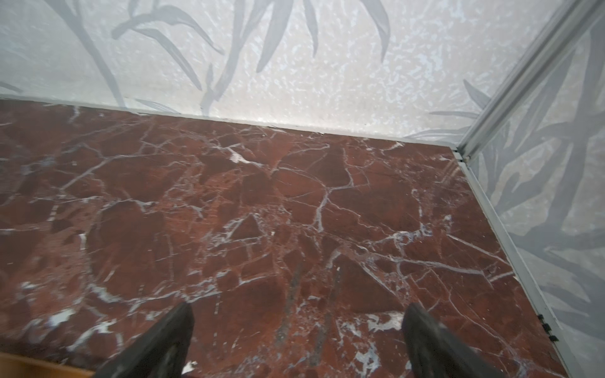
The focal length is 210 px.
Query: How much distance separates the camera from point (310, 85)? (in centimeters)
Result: 44
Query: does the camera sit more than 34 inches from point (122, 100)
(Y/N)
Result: N.
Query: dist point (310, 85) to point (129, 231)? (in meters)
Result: 0.39
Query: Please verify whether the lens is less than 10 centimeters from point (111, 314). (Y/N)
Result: N.
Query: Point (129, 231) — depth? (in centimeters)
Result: 30
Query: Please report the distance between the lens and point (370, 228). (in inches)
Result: 13
